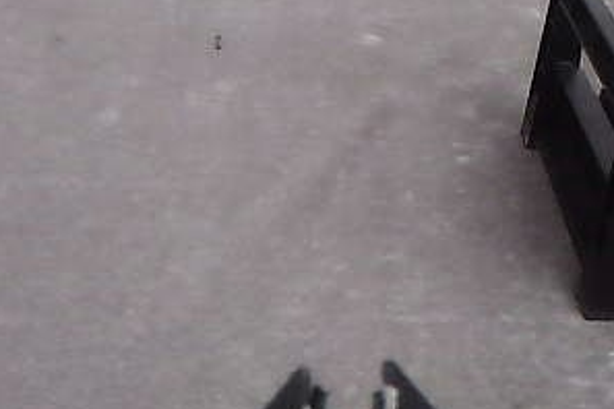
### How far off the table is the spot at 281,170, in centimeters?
0

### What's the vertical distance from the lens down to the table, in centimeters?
20

